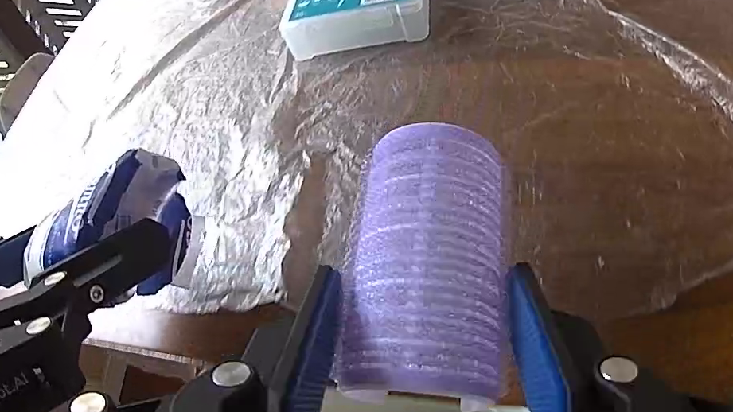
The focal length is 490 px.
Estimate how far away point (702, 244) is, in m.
0.164
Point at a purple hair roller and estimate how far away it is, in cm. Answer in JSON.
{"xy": [425, 256], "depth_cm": 11.4}
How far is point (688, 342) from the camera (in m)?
0.145
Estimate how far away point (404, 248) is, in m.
0.116
